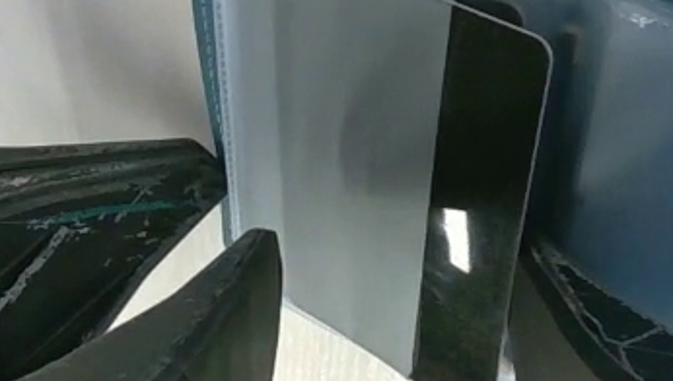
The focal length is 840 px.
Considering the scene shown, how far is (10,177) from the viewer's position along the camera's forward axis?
0.174 meters

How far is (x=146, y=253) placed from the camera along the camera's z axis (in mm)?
192

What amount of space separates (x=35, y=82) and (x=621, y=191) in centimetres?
17.5

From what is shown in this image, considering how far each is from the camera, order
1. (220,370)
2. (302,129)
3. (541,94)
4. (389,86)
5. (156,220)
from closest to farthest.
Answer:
(220,370), (541,94), (389,86), (302,129), (156,220)

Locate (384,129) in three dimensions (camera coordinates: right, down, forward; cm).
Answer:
(0.9, -1.1, 15.0)

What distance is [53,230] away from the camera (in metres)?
0.176

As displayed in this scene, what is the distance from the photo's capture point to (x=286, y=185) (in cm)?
17.6

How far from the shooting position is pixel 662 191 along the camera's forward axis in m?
0.125

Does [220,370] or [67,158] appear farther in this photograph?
[67,158]

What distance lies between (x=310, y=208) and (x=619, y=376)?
10.0 centimetres

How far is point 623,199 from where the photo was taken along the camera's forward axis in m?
0.130

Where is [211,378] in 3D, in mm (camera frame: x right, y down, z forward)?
(-14, 21, 96)

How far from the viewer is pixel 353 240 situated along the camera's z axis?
16.9cm

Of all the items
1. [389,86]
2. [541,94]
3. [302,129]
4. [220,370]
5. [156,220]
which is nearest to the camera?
[220,370]

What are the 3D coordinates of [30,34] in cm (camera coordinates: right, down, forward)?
(-8.2, -4.3, 23.2)

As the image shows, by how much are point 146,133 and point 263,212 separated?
0.163 ft

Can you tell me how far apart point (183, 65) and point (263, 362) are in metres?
0.086

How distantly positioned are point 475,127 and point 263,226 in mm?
68

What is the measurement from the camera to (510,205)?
137 millimetres

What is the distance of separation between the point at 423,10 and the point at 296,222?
0.062 meters

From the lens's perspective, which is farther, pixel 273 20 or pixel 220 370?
pixel 273 20

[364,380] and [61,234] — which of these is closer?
[61,234]

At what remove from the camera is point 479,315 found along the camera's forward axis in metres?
0.153
